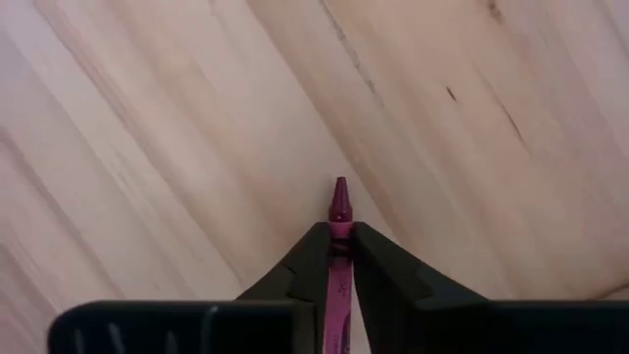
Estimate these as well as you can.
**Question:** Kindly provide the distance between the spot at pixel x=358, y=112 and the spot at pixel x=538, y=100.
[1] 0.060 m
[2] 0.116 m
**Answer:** [1]

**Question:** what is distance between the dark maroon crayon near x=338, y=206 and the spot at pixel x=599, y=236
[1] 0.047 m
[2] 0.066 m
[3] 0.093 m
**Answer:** [3]

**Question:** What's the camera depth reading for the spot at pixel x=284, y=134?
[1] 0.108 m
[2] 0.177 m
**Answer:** [1]

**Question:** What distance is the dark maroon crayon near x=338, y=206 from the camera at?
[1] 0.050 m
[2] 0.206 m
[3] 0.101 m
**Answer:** [3]

